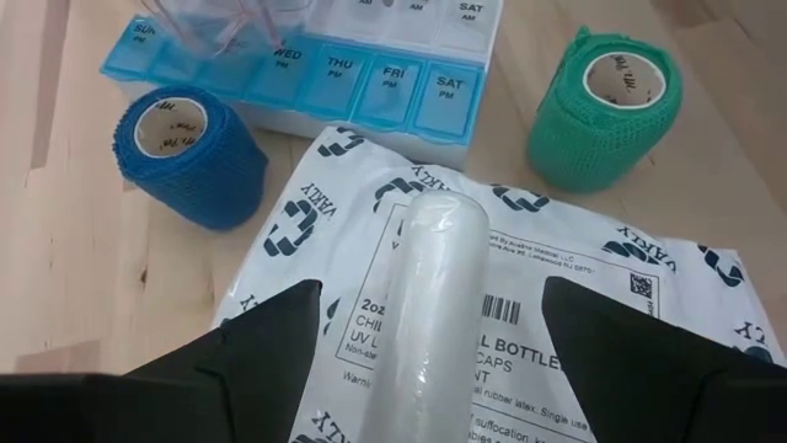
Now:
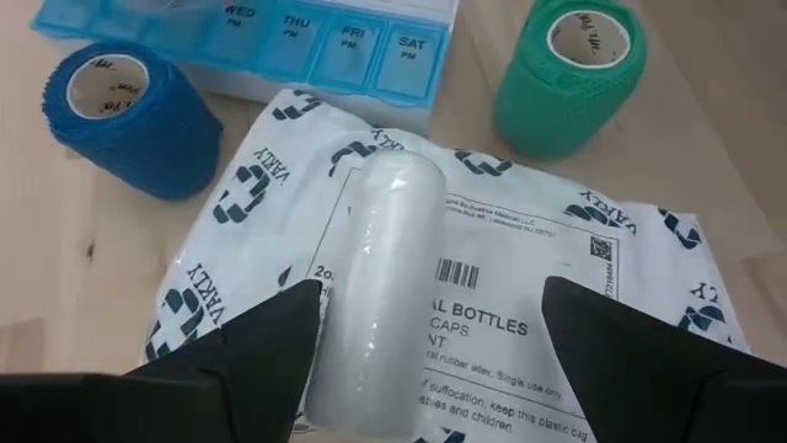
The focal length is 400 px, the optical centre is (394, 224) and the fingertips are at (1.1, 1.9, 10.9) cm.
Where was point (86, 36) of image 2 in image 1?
[146, 78]
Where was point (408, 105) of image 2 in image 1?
[447, 142]
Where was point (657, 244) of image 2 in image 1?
[698, 281]
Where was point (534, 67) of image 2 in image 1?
[570, 106]
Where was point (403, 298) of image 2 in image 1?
[448, 331]
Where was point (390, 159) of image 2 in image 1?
[435, 199]
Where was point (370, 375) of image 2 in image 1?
[421, 409]
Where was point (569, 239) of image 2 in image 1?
[609, 276]
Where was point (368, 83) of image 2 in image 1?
[408, 120]
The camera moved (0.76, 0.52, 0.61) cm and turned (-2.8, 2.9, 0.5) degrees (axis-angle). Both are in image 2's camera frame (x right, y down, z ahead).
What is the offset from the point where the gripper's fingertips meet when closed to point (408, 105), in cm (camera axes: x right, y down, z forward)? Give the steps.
Match in image 1: (447, 142)
Lens distortion: small
With the camera's turn undone = (447, 142) rotated by (2.8, -2.9, -0.5) degrees = (426, 122)
Disparity in x = 426 − 408 = 18 px
Pixels from centre = 426 − 394 = 32 px
Depth = (focal length × move right − pixels from centre × move ahead) ÷ disparity = (400 × 0.76 − 32 × 0.61) ÷ 18 = (304 − 19.52) ÷ 18 = 284.48 ÷ 18 = 15.8 cm
Right of the camera = (x − centre x) × depth ÷ focal length = (408 − 394) × 15.8 ÷ 400 = 0.6 cm
Down from the camera = (y − centre y) × depth ÷ focal length = (105 − 224) × 15.8 ÷ 400 = -4.7 cm
Offset = (right, down, depth) − fingertips = (0.6, -4.7, 15.8) − (1.1, 1.9, 10.9) = (-0.5, -6.6, 4.9) cm
If I closed now, would that point be between the fingertips? no
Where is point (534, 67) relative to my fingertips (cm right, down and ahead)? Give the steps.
Match in image 1: (570, 106)
Lens distortion: small
With the camera's turn undone = (570, 106) rotated by (2.8, -2.9, -0.5) degrees = (548, 86)
Disparity in y = 86 − 67 = 19 px
Pixels from centre = 86 − 224 = -138 px
Depth = (focal length × move down − pixels from centre × move ahead) ÷ disparity = (400 × 0.52 − (-138) × 0.61) ÷ 19 = (208 − (-84.18)) ÷ 19 = 292.18 ÷ 19 = 15.4 cm
Right of the camera = (x − centre x) × depth ÷ focal length = (534 − 394) × 15.4 ÷ 400 = 5.4 cm
Down from the camera = (y − centre y) × depth ÷ focal length = (67 − 224) × 15.4 ÷ 400 = -6.0 cm
Offset = (right, down, depth) − fingertips = (5.4, -6.0, 15.4) − (1.1, 1.9, 10.9) = (4.3, -7.9, 4.5) cm
If I closed now, would that point be between the fingertips? no
